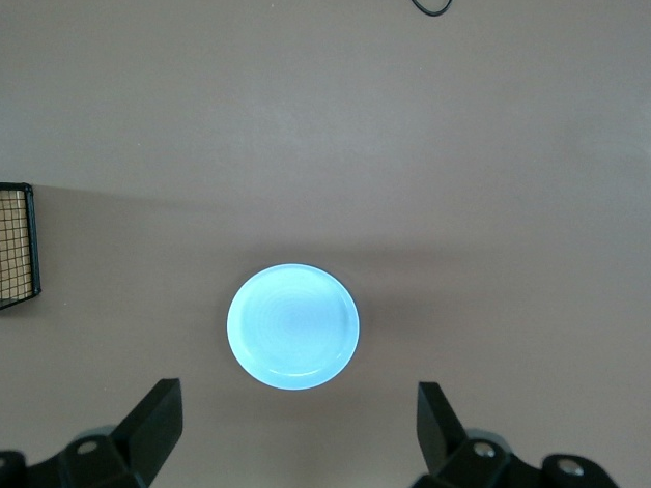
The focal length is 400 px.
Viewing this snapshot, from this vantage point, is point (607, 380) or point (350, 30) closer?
point (350, 30)

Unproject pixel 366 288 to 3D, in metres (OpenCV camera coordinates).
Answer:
(0.058, 0.064, 0.572)

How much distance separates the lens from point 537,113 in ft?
1.756

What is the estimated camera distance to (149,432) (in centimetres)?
12.3

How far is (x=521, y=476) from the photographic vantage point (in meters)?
0.100

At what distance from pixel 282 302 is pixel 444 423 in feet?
1.537

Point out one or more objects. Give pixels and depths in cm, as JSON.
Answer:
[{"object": "plate", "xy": [293, 327], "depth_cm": 58.0}]

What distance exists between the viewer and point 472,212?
0.555 metres

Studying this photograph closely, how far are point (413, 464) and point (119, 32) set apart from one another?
2.436 ft

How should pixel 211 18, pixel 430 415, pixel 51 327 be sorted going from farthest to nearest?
pixel 51 327 → pixel 211 18 → pixel 430 415

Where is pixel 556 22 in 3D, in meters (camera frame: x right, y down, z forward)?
(0.302, -0.291, 0.518)

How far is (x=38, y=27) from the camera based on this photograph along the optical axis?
521 mm

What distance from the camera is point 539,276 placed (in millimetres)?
568

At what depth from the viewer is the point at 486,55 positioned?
525 millimetres

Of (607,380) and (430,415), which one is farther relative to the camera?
(607,380)

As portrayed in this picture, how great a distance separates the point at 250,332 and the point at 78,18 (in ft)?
1.555

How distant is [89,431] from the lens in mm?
604

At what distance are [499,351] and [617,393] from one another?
19.7cm
